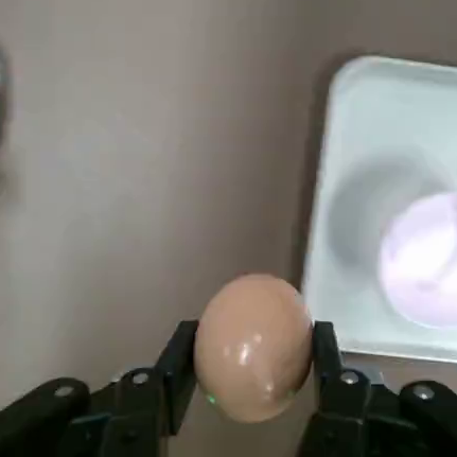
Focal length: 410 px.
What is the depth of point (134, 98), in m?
0.351
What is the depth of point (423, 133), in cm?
35.7
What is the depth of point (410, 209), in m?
0.364
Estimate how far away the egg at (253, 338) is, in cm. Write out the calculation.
True size ≈ 4.9 cm
Edge pixels: (253, 274), (253, 422)
Size in the image = 422 − 274 = 148 px
Distance = focal length × true size / size in the image = 410 × 4.9 / 148 = 13.6 cm
